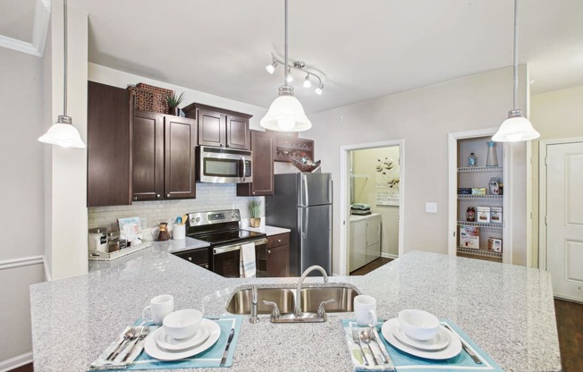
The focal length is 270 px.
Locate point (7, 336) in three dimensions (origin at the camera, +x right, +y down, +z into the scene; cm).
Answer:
(-226, 120, 213)

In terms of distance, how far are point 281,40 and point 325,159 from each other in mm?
2284

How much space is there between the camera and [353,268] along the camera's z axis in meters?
4.36

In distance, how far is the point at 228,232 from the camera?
3.31m

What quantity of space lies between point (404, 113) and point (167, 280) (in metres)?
3.15

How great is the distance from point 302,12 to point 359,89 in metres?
1.67

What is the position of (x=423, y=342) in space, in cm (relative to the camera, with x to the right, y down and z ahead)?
(44, 52, 90)

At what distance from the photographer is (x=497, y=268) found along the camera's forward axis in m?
1.81

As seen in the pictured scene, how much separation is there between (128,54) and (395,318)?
9.38ft

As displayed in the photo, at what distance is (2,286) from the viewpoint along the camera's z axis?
2.14 metres

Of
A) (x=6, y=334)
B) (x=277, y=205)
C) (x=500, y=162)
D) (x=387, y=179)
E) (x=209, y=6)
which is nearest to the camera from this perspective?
(x=209, y=6)

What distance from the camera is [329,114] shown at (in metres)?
4.15

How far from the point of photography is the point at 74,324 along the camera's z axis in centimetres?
107

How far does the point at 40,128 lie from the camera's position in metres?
2.30

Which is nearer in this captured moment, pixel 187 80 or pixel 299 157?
pixel 187 80

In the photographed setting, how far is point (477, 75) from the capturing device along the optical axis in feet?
9.14

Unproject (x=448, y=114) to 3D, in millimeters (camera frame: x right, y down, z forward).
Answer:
(1760, -807, 2996)

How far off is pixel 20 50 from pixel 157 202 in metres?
1.68

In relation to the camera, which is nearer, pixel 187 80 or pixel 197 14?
pixel 197 14

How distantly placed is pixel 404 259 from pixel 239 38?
2.17 m

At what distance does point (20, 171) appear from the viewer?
2213 millimetres

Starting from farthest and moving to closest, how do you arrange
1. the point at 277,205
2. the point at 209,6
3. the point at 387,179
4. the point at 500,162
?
the point at 387,179, the point at 277,205, the point at 500,162, the point at 209,6

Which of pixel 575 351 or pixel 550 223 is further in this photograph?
pixel 550 223
